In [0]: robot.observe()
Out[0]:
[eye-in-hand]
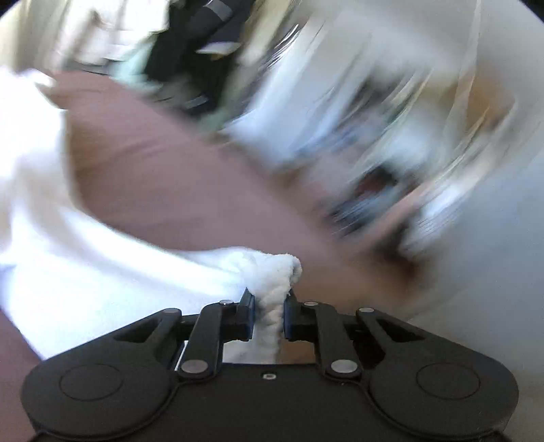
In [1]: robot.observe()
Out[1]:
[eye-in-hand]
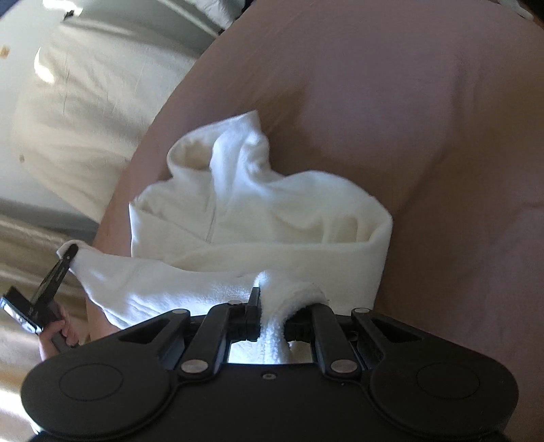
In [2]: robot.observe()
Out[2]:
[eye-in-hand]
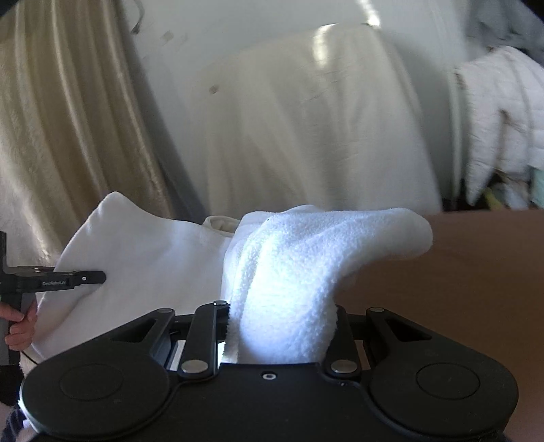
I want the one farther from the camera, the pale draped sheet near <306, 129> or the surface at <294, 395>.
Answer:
the pale draped sheet near <306, 129>
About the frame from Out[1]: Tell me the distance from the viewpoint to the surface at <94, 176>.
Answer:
0.90 meters
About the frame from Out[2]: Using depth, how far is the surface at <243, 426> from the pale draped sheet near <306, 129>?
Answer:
0.79 meters
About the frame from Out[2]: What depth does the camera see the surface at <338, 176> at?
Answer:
0.77 meters
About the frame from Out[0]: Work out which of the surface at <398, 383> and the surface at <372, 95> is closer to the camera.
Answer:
the surface at <398, 383>
